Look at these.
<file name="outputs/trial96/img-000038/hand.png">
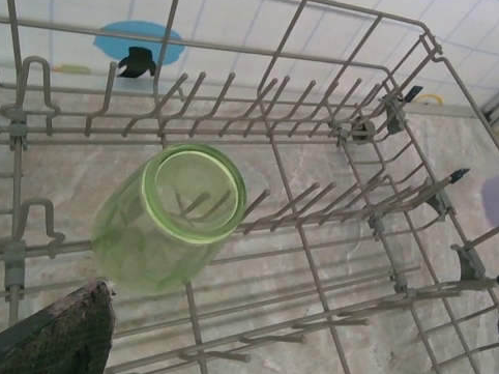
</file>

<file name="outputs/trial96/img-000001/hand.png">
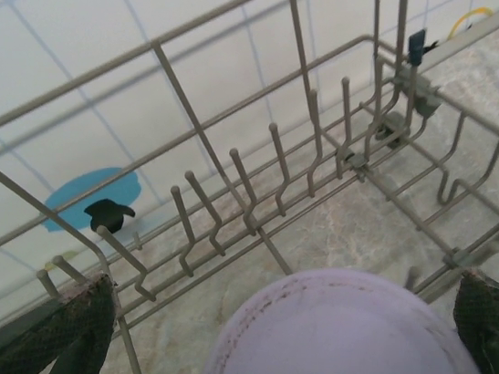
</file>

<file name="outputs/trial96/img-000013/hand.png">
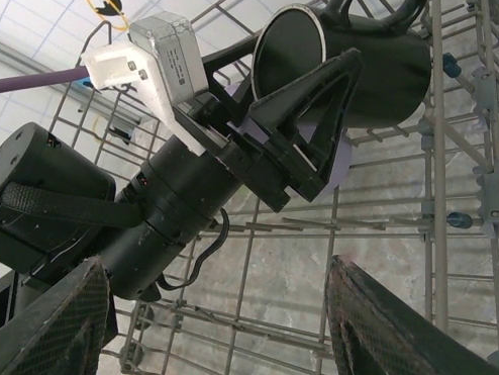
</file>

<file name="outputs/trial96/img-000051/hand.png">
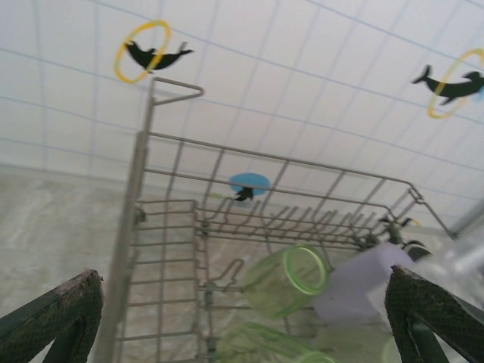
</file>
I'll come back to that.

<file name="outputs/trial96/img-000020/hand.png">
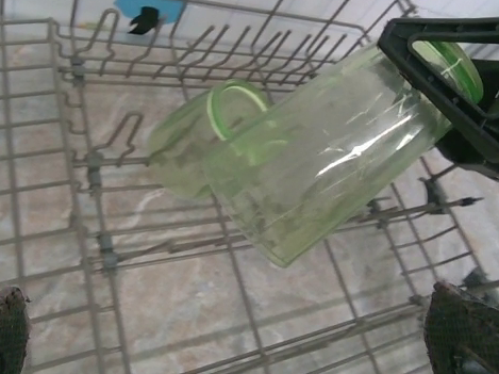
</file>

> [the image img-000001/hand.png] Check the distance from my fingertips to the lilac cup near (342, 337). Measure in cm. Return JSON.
{"result_cm": 2.2}
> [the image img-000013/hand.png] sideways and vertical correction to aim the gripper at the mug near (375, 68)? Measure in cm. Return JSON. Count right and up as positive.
{"right_cm": 10.1, "up_cm": 0.2}
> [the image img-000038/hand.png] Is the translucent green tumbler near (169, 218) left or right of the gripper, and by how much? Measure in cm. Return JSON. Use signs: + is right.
{"right_cm": -7.4}
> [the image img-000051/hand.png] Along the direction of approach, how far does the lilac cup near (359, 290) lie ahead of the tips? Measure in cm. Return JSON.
{"result_cm": 20.2}
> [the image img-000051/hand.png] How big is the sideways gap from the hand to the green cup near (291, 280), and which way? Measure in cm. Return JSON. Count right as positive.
{"right_cm": 5.6}
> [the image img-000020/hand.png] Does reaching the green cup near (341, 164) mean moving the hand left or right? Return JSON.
{"result": "right"}
